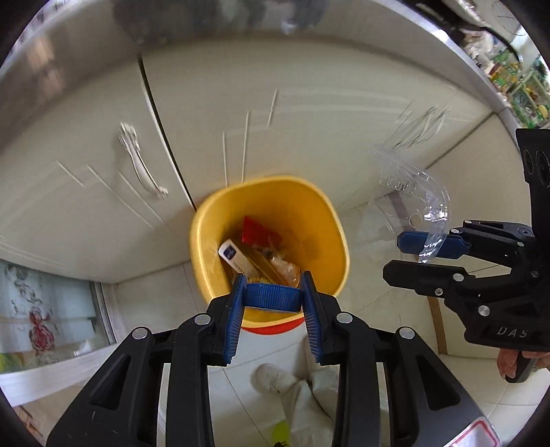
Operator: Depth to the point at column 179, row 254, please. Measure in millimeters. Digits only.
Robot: 567
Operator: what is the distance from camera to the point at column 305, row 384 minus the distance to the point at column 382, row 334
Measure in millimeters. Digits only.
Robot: 514
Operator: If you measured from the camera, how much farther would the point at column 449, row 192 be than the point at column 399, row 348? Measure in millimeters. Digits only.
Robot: 558
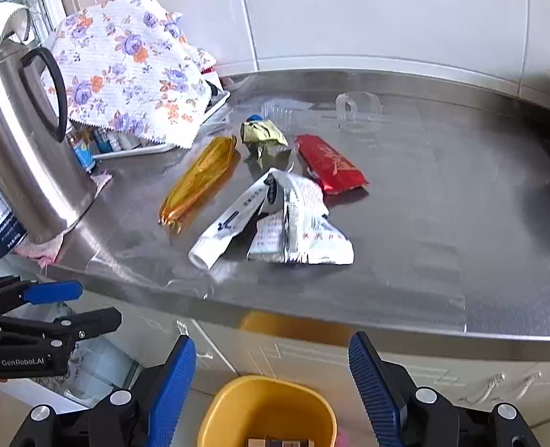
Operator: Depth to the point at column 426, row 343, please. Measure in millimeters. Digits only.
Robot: 207
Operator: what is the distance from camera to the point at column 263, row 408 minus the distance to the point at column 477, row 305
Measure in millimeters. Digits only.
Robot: 349
